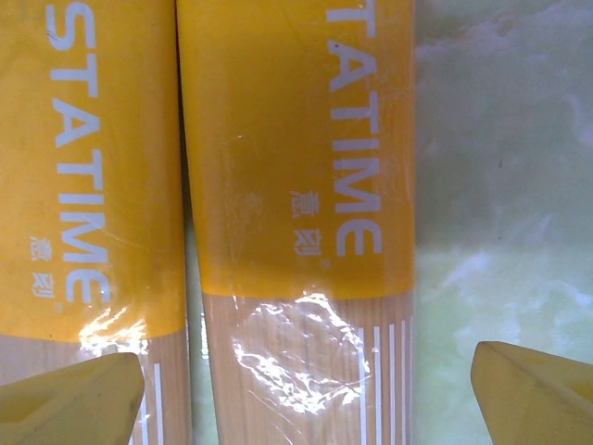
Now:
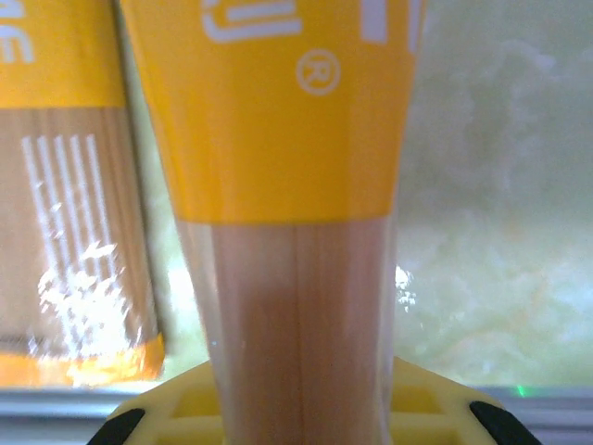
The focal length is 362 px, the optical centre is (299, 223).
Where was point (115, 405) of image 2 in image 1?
out of view
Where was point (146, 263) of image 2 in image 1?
out of view
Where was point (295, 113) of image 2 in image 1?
out of view
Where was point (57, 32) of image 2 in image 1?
[138, 273]
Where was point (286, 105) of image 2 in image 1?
out of view
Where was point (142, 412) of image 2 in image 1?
out of view
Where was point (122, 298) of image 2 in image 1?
out of view
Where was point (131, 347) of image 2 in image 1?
out of view
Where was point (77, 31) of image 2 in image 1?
[156, 268]
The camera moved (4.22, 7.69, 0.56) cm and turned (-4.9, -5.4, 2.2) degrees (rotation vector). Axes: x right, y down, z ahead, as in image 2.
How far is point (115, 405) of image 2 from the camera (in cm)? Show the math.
In image 1: out of view, so can't triangulate
Estimated depth ~ 19.9 cm
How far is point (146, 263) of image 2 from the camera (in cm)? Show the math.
In image 1: out of view, so can't triangulate
Estimated depth ~ 16.5 cm
